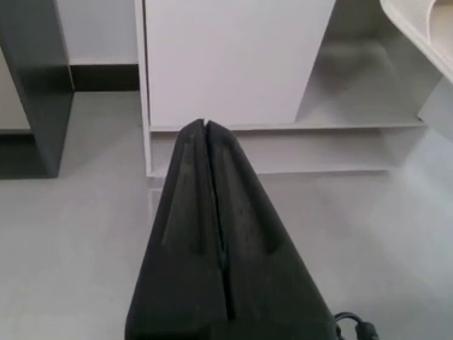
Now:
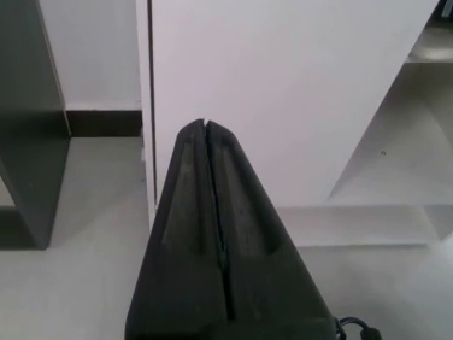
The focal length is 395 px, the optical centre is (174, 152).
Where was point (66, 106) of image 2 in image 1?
[70, 61]
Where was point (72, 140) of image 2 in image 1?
[76, 94]
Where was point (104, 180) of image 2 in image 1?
[104, 125]
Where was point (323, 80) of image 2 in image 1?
[279, 0]
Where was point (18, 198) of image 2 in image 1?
[34, 122]
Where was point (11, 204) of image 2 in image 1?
[27, 128]
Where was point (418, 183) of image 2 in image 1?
[373, 109]
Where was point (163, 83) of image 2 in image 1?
[152, 5]
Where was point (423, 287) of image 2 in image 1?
[383, 204]
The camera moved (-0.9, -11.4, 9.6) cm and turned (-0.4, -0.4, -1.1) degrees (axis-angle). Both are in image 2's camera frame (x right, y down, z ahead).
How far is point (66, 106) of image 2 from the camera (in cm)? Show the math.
Same point in image 1: (70, 61)
Lens distortion: small
Corrected for the turn = (70, 61) rotated by (0.4, 0.4, 1.1) degrees = (75, 56)
Disparity in y = 56 - 106 = -50 px
Pixels from centre = 56 - 152 = -96 px
Depth = (focal length · move down - pixels from centre · move ahead) / disparity = (395 · (-11.4) - (-96) · 9.6) / (-50) = (-4503 - (-921.6)) / (-50) = -3581.4 / (-50) = 71.6 cm
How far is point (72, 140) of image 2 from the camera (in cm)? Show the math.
Same point in image 1: (76, 94)
Lens distortion: small
Corrected for the turn = (76, 94) rotated by (0.4, 0.4, 1.1) degrees = (80, 89)
Disparity in y = 89 - 140 = -51 px
Pixels from centre = 89 - 152 = -63 px
Depth = (focal length · move down - pixels from centre · move ahead) / disparity = (395 · (-11.4) - (-63) · 9.6) / (-51) = (-4503 - (-604.8)) / (-51) = -3898.2 / (-51) = 76.4 cm
